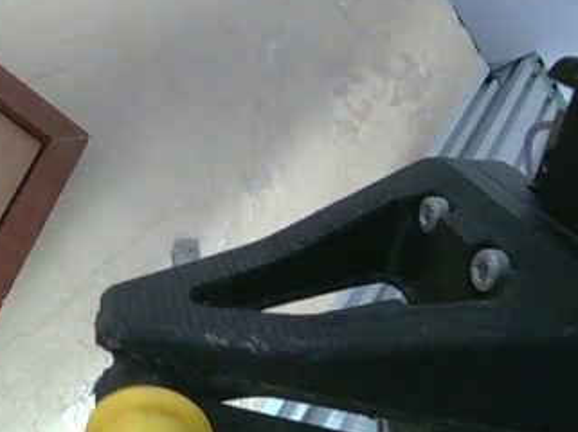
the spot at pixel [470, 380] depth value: 10.4 centimeters
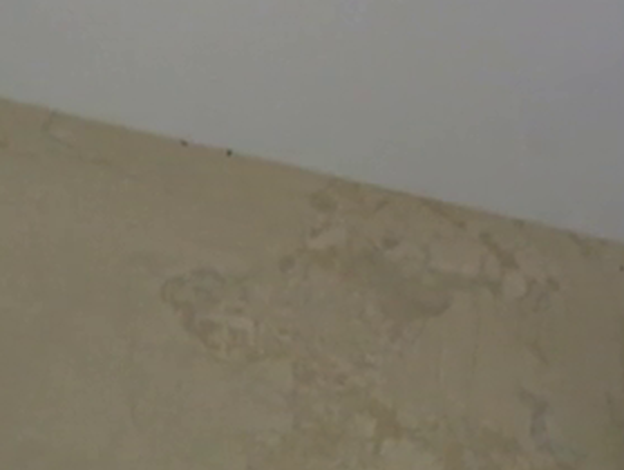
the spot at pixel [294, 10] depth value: 63.7 centimeters
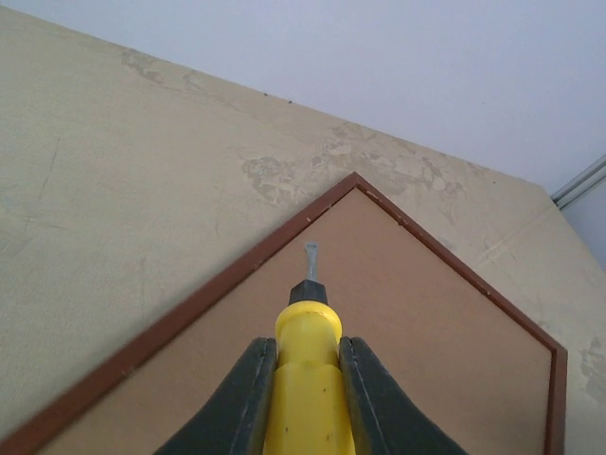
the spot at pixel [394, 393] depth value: 6.2 centimeters
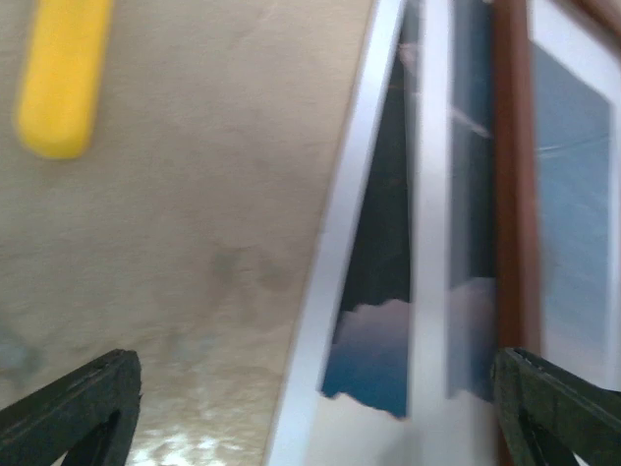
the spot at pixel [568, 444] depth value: 6.7 centimeters
